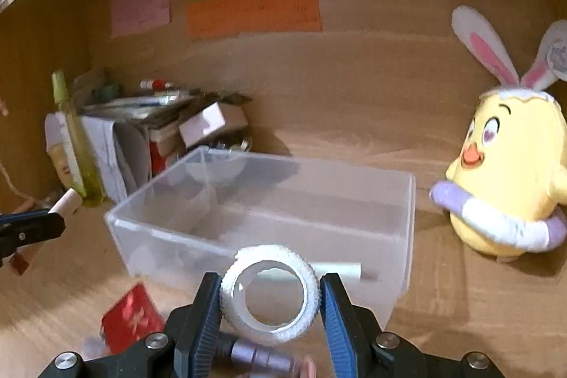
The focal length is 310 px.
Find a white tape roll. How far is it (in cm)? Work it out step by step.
Location: (267, 257)
Edges: (227, 270), (312, 320)
Size in pixels = sqrt((312 - 227)^2 + (320 - 270)^2) = 99 px
Real size ≈ 3.7 cm
Distance = focal length * real size / size in pixels = 310 * 3.7 / 99 = 11.6 cm
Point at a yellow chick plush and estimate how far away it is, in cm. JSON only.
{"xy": [508, 180], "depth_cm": 21.2}
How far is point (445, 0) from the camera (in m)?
0.265
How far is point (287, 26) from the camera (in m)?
0.365
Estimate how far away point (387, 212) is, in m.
0.320
